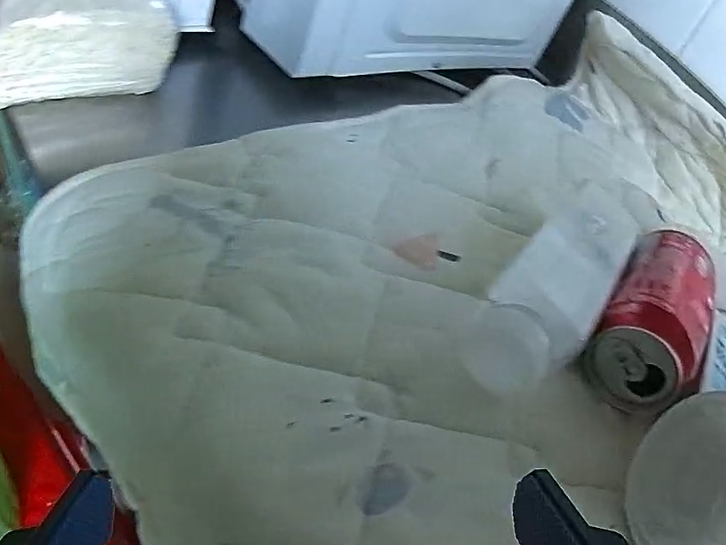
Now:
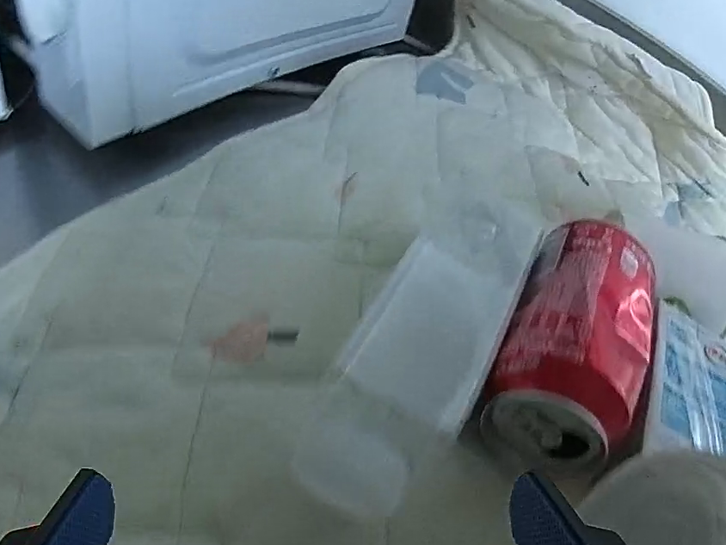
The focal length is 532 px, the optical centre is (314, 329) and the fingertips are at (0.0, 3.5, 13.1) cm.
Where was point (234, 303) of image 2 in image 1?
[411, 223]
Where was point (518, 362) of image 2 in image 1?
[626, 307]
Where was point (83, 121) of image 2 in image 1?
[290, 54]
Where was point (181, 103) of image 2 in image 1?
[368, 66]
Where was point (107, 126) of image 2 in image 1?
[312, 64]
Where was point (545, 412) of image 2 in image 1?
[639, 348]
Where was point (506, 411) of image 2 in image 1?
[608, 346]
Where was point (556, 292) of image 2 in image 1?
[652, 269]
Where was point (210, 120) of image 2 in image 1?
[373, 86]
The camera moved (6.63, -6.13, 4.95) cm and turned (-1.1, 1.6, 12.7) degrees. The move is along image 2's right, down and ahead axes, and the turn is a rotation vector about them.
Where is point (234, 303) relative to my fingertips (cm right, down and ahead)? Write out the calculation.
Same point in image 1: (411, 223)
Lens distortion: small
Without the rotation = (411, 223) rotated by (1.1, -1.6, -12.7) degrees = (369, 196)
Disparity in x = 369 − 234 = 135 px
Pixels from centre = 369 − 314 = 55 px
Depth = (focal length × move right − pixels from centre × move ahead) ÷ disparity = (532 × 6.63 − 55 × 4.95) ÷ 135 = (3527.16 − 272.25) ÷ 135 = 3254.91 ÷ 135 = 24.1 cm
Right of the camera = (x − centre x) × depth ÷ focal length = (234 − 314) × 24.1 ÷ 532 = -3.6 cm
Down from the camera = (y − centre y) × depth ÷ focal length = (303 − 329) × 24.1 ÷ 532 = -1.2 cm
From the fingertips = (right, down, depth) − fingertips = (-3.6, -1.2, 24.1) − (0.0, 3.5, 13.1) = (-3.6, -4.7, 11.0) cm
Is that point where the fingertips would close? no
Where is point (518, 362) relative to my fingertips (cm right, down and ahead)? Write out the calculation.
Same point in image 1: (626, 307)
Lens distortion: too large to triangulate
Depth by eye ≈ 18.8 cm
Right of the camera ≈ 7.6 cm
Down from the camera ≈ 1.3 cm
From the fingertips = (right, down, depth) − fingertips = (7.6, 1.3, 18.8) − (0.0, 3.5, 13.1) = (7.6, -2.2, 5.7) cm
Is that point where the fingertips would close? no
